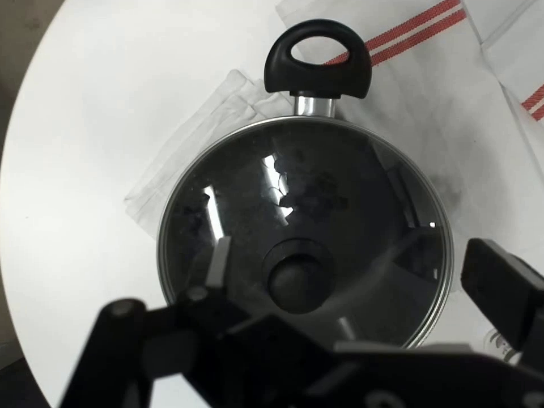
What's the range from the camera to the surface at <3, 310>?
151 cm.
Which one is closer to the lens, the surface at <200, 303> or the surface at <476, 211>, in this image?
The surface at <200, 303>.
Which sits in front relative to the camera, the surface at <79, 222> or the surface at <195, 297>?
The surface at <195, 297>.
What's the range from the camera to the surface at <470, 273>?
16 cm.
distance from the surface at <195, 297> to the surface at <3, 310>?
173 cm.
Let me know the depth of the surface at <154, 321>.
11 cm.
